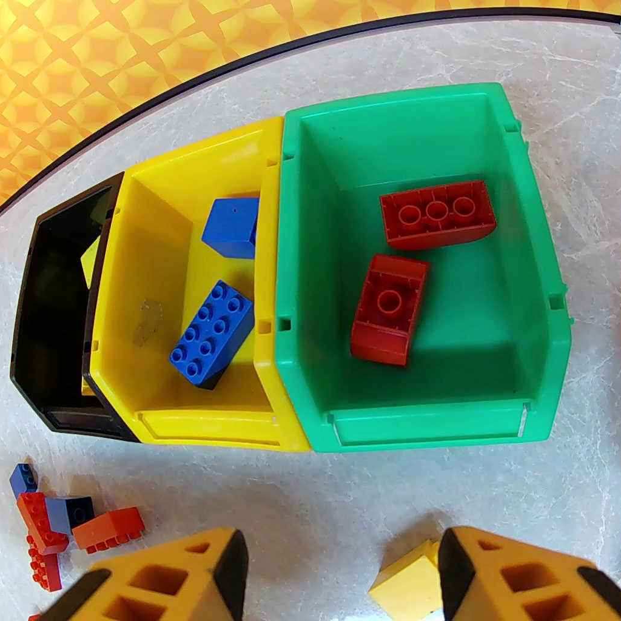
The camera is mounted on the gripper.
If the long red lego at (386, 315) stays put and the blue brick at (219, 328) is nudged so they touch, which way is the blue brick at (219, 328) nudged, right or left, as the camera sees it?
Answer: Right.
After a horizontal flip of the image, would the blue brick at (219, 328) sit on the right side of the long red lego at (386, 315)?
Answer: Yes.
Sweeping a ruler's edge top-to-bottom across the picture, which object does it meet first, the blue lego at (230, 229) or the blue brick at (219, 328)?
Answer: The blue lego.
